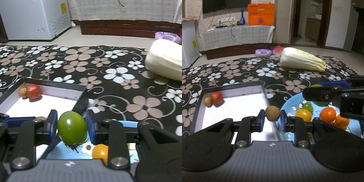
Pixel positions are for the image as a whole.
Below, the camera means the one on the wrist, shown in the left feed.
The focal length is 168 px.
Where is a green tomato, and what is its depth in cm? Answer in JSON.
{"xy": [71, 130], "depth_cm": 12.3}
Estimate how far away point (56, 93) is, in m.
0.37
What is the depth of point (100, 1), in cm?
163.9
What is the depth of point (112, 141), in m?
0.07
